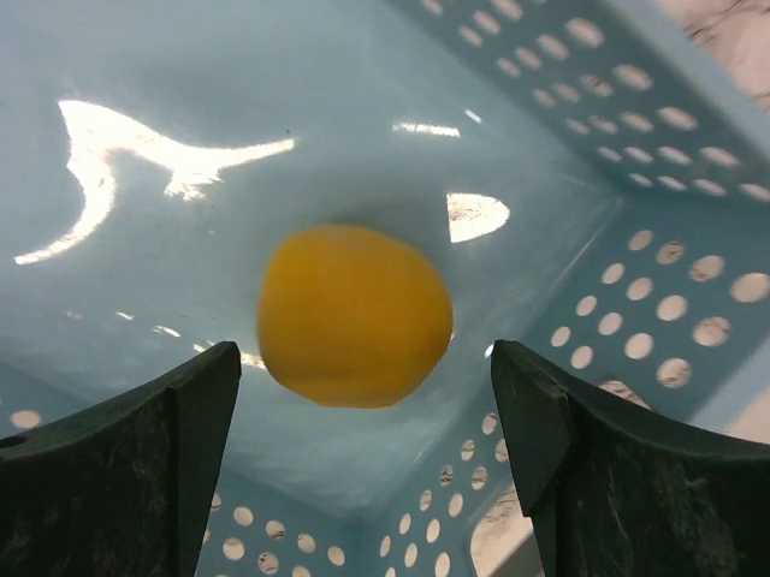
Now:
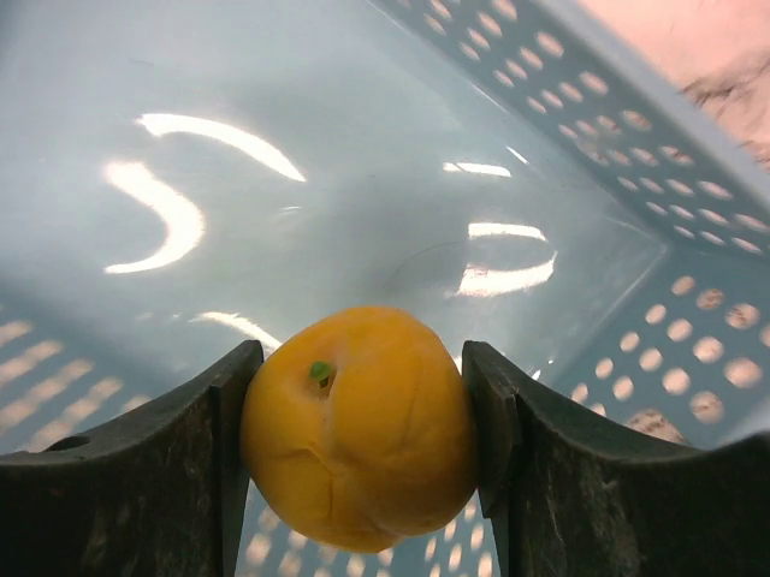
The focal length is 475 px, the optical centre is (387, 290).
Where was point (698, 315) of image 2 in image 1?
[659, 271]
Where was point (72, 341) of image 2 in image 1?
out of view
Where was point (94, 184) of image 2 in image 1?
out of view
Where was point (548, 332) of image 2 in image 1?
[502, 301]
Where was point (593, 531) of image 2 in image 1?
on the gripper
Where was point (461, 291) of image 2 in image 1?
hidden
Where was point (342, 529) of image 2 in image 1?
moved
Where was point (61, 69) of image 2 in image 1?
out of view
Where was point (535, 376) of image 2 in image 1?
[493, 350]
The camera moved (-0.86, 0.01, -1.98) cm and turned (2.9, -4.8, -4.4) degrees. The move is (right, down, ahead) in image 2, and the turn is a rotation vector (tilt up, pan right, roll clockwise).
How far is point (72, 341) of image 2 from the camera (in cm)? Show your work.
Same point in image 1: out of view, so can't triangulate
Depth by eye ≈ 21.4 cm
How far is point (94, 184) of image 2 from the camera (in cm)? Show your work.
Same point in image 1: out of view, so can't triangulate
Depth by eye ≈ 19.7 cm
